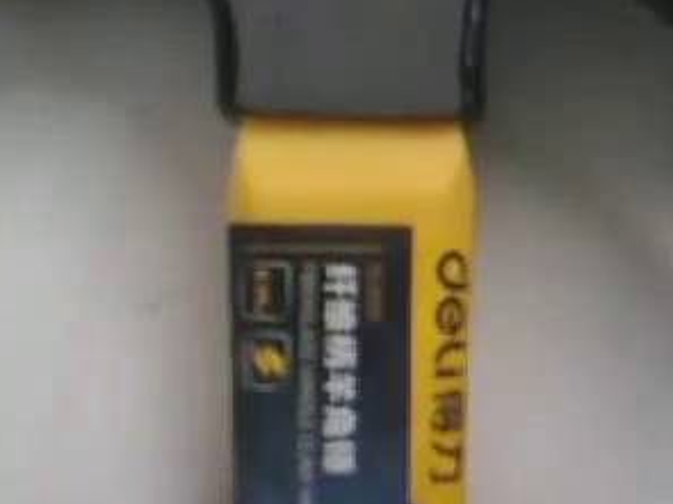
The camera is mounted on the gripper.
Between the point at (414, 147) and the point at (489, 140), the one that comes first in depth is the point at (414, 147).
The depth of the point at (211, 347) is 12.4 cm.
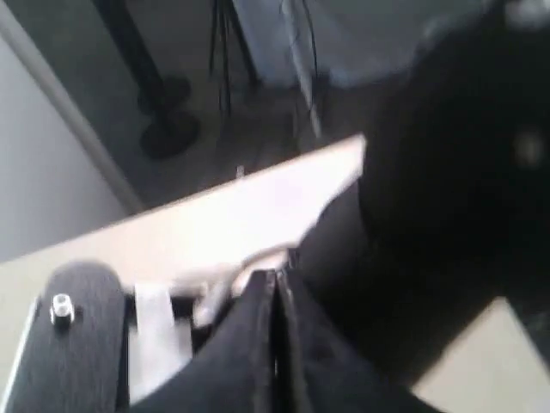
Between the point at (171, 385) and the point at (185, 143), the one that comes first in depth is the point at (171, 385).
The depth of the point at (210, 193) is 64.2 cm.
